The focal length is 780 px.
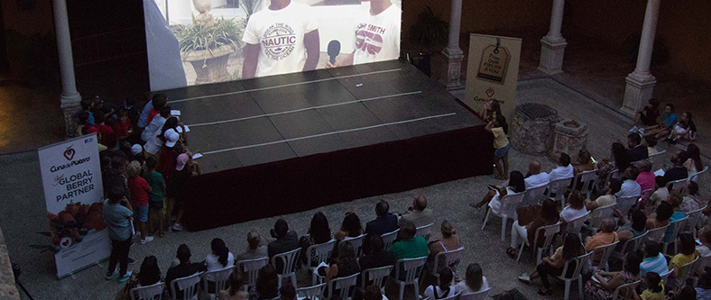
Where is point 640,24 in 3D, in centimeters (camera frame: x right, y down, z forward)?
(686, -302, 1852)

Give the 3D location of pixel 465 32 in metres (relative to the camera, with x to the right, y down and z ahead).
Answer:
(2.79, -2.99, 19.73)

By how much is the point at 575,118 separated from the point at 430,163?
4254 mm

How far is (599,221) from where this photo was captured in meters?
9.87

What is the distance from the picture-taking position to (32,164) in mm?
12535

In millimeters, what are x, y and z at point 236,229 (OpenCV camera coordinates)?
(-1644, 1101, 10919)

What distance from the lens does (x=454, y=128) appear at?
1218 centimetres

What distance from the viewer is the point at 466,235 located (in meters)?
10.9

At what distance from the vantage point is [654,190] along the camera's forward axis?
33.5 ft

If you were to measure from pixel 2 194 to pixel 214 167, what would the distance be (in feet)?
11.1

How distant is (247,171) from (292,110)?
2387 mm

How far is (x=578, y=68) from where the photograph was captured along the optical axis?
58.2ft

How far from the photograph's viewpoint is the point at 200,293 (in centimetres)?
930

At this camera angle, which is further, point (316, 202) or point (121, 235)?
point (316, 202)

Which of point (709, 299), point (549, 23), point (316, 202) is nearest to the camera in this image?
point (709, 299)

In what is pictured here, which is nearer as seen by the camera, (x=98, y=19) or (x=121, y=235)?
(x=121, y=235)

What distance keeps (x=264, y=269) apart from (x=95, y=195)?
2810 mm

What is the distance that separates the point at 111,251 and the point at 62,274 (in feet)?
1.99

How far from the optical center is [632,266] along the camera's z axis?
8200 mm

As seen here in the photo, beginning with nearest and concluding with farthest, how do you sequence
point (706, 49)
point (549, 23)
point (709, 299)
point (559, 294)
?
point (709, 299) → point (559, 294) → point (706, 49) → point (549, 23)

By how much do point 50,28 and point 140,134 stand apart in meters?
5.88

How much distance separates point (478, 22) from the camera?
65.3 ft

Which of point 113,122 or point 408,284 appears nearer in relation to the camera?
point 408,284
